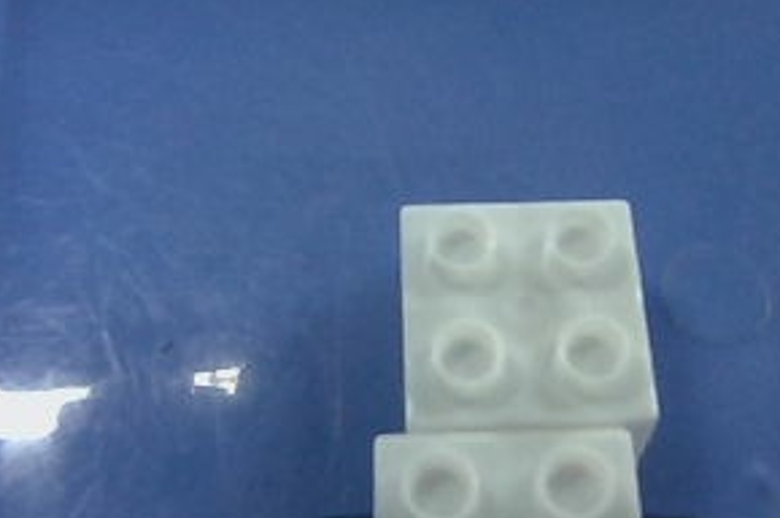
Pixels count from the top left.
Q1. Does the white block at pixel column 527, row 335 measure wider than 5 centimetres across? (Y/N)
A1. N

